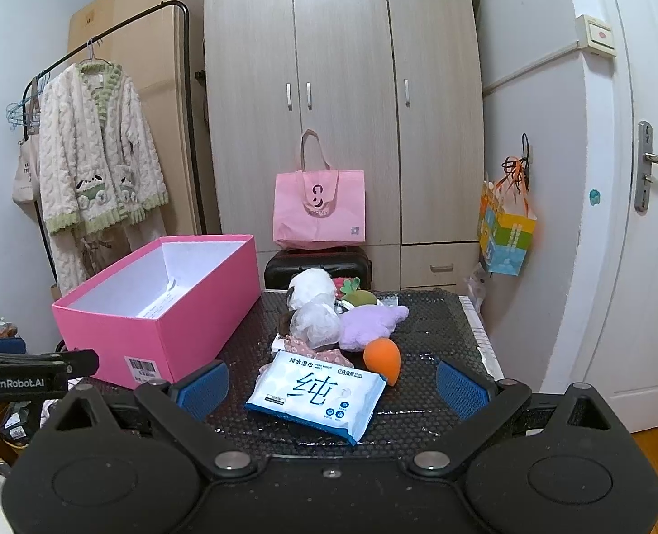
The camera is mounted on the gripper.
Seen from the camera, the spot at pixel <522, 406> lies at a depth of 7 centimeters.
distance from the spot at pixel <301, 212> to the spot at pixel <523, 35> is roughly 96 centimeters
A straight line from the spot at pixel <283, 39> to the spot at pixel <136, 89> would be 63 centimeters long.
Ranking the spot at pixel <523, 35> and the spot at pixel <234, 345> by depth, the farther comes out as the spot at pixel <523, 35>.
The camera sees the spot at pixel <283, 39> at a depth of 103 centimeters.
